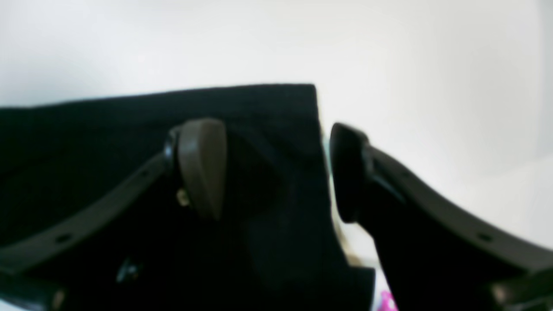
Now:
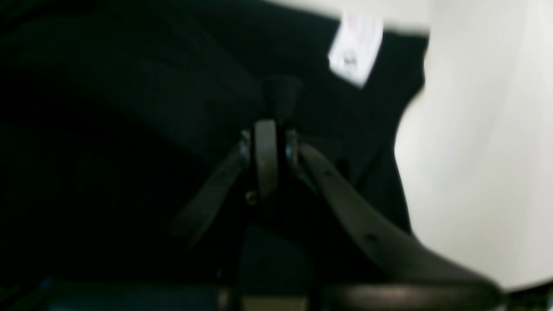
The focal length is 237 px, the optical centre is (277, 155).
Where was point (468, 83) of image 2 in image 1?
out of view
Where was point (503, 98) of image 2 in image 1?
out of view
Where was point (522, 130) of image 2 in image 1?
out of view
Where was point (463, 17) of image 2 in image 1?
out of view
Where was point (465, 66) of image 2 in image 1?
out of view
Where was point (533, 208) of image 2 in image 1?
out of view
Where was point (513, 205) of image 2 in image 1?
out of view
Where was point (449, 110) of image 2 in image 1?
out of view
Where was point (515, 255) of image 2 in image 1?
out of view
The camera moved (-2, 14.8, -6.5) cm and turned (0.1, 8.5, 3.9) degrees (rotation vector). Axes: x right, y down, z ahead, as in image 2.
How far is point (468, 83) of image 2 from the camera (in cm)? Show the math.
In image 1: out of view, so can't triangulate
Depth by eye: about 22.0 cm
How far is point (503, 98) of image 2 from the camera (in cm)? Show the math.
In image 1: out of view, so can't triangulate
Depth by eye: about 22.6 cm
